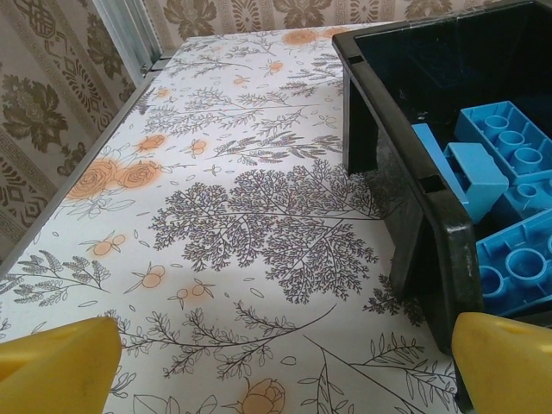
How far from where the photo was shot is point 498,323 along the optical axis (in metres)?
0.081

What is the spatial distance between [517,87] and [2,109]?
0.394m

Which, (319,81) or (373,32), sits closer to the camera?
(373,32)

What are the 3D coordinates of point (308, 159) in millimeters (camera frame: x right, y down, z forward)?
(21, -34, 241)

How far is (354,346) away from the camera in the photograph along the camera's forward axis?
0.154 metres

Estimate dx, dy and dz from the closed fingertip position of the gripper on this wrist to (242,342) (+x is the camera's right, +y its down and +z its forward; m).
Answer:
(-0.019, 0.031, 0.069)

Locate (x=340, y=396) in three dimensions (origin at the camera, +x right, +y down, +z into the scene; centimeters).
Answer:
(2.6, 8.0, 14.1)

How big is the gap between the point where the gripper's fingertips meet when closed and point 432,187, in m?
0.064

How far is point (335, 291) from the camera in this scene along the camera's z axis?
0.173 meters

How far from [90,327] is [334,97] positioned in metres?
0.259

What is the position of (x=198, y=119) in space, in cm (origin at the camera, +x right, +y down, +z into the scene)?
(-7.1, -7.8, 29.7)

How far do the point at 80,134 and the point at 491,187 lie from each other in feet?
1.284

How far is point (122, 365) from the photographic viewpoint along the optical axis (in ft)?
0.537

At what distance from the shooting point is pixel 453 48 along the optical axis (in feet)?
0.634

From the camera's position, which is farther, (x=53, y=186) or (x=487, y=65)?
(x=53, y=186)

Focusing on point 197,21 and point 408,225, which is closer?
point 408,225

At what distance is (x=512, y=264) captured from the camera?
0.443 ft

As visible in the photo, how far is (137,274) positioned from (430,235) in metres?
0.162

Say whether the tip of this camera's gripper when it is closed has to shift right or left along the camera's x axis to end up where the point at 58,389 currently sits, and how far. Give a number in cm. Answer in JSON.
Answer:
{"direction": "left", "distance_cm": 4.9}

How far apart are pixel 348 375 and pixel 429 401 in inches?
1.31

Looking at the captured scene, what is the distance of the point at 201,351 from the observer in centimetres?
16.3

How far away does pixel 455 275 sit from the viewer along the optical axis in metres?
0.099

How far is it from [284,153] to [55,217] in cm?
17.2

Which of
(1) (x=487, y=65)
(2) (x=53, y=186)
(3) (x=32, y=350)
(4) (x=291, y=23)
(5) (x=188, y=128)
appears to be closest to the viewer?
(3) (x=32, y=350)

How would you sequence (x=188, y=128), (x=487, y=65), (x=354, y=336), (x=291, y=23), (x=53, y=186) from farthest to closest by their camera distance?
1. (x=291, y=23)
2. (x=53, y=186)
3. (x=188, y=128)
4. (x=487, y=65)
5. (x=354, y=336)

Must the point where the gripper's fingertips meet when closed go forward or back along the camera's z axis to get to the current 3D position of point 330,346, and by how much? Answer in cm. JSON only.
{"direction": "forward", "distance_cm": 6.2}

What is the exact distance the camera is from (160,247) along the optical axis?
208mm
